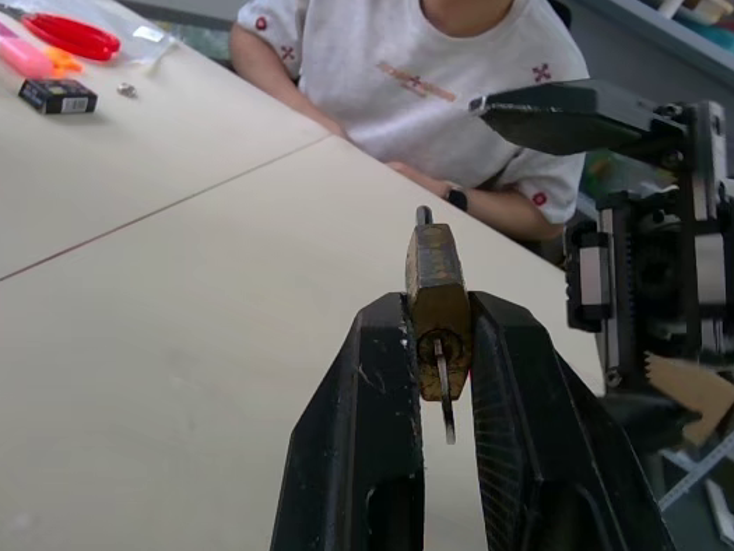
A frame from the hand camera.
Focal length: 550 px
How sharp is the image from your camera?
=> The image is somewhat soft and grainy, with the background a little blurry.
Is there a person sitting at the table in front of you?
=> Yes, a person in a white T-shirt is sitting at the table.
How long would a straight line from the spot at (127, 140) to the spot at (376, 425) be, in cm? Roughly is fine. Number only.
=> 44
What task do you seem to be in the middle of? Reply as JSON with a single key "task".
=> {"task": "holding a small brass padlock with a key in it above a table"}
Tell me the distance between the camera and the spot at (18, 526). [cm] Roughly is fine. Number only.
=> 19
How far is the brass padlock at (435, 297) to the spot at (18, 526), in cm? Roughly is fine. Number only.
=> 18
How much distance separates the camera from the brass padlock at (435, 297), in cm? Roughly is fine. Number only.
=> 10
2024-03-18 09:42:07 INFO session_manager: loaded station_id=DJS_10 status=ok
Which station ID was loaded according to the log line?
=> The station ID that was loaded is DJS_10.
